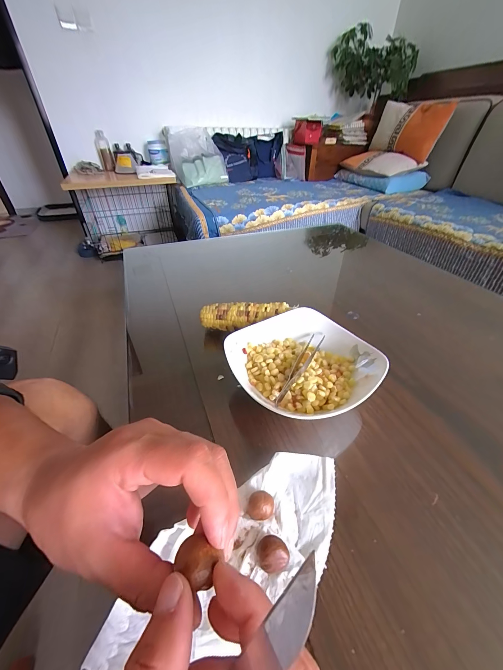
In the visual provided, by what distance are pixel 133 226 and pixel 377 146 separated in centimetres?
195.1

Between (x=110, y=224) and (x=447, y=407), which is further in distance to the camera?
(x=110, y=224)

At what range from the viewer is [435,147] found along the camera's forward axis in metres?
1.693

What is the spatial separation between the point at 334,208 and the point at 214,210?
70.8cm

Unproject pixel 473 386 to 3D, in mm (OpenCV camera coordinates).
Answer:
(321, 74, 382)

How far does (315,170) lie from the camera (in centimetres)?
199.4

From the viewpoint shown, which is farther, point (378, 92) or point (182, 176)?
point (378, 92)

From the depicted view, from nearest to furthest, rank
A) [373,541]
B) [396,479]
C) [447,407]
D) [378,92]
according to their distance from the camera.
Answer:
1. [373,541]
2. [396,479]
3. [447,407]
4. [378,92]

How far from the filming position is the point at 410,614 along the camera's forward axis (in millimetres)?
199

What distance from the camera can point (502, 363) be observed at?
0.418m

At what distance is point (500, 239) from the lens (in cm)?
106.5

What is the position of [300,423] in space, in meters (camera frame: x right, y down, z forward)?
(0.060, 0.110, 0.328)

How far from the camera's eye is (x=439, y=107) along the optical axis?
1653mm

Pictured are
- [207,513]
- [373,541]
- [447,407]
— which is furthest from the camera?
[447,407]

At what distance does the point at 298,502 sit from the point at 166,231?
2.254 meters

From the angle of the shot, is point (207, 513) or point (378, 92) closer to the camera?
point (207, 513)

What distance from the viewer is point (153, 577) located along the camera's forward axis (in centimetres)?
13.0

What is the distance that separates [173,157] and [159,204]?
324mm

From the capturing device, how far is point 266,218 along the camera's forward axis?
1.409 meters

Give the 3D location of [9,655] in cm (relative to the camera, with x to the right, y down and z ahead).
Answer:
(-45.0, 59.6, 49.1)

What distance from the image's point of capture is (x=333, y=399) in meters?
0.305

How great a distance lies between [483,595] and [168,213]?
2259 millimetres

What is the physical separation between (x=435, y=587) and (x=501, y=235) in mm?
1390
